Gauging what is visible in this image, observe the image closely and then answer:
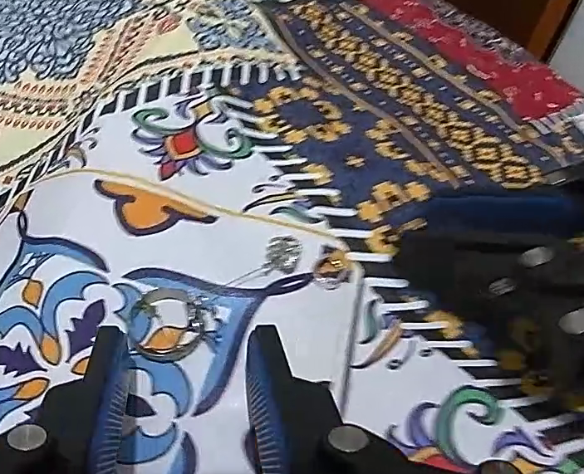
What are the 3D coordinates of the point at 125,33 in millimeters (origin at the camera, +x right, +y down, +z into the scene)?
(-83, -106, 240)

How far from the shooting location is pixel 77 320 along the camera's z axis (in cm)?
13.5

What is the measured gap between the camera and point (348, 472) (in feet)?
0.242

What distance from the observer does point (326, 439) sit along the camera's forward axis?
0.261 ft

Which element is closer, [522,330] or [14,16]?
[522,330]

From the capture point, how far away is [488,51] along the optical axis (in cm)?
30.8

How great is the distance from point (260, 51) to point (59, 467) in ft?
0.720

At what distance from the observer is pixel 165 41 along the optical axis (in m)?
0.225

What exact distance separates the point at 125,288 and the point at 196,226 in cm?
3.2

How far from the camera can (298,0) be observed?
308 mm

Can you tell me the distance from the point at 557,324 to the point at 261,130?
0.453 feet

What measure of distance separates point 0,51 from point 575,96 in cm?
35.8

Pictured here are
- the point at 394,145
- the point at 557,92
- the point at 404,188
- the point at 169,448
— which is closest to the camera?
the point at 169,448

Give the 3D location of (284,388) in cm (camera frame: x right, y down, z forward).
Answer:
(-0.1, 3.0, 9.8)

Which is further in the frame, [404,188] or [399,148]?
[399,148]

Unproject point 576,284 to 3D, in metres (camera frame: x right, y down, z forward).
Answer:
(0.071, 0.012, 0.111)

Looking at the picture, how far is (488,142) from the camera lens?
235 millimetres

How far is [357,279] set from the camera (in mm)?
160

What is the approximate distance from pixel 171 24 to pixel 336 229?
140 millimetres

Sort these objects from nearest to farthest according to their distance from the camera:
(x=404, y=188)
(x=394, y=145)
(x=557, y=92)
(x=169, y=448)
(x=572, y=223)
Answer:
(x=169, y=448)
(x=572, y=223)
(x=404, y=188)
(x=394, y=145)
(x=557, y=92)

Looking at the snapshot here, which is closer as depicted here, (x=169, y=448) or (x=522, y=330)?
(x=169, y=448)

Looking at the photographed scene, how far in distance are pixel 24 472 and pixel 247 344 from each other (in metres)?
0.069

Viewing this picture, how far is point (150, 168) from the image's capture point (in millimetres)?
174
